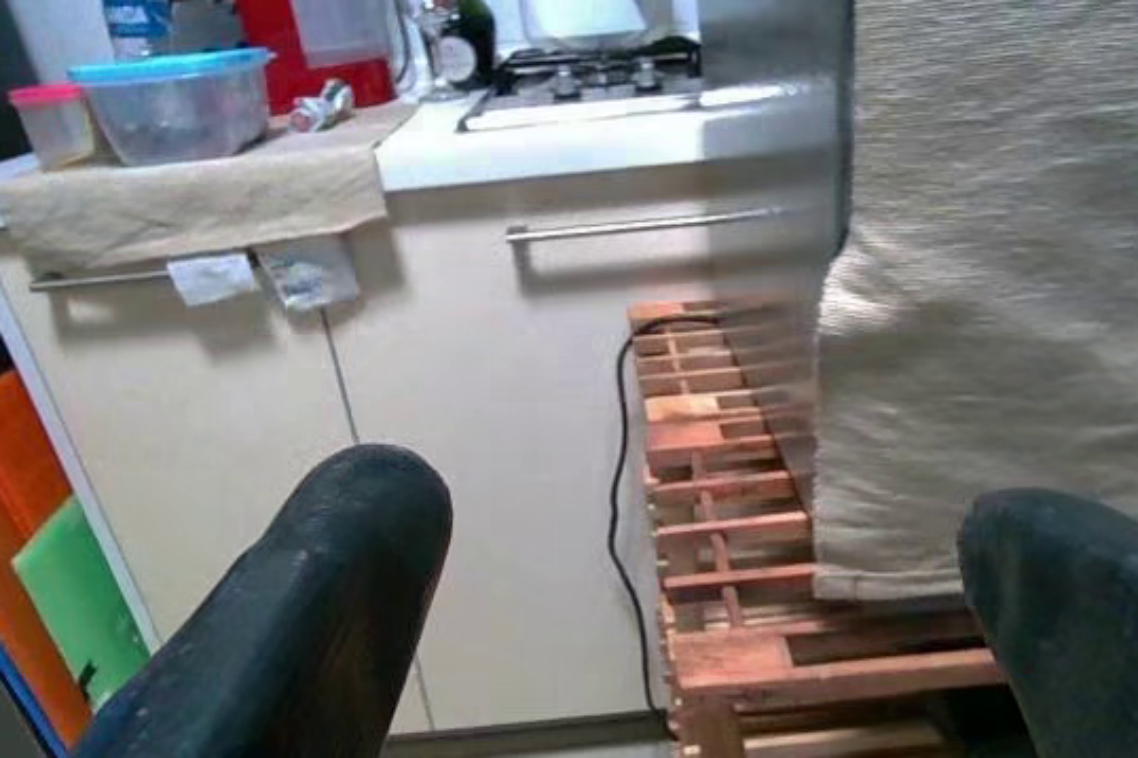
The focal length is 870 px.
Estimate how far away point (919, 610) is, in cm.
40.5
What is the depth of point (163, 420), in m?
0.860
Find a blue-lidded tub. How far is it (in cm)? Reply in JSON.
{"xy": [172, 102], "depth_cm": 71.9}
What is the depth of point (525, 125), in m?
0.768
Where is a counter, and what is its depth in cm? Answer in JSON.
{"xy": [441, 153], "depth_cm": 74.2}
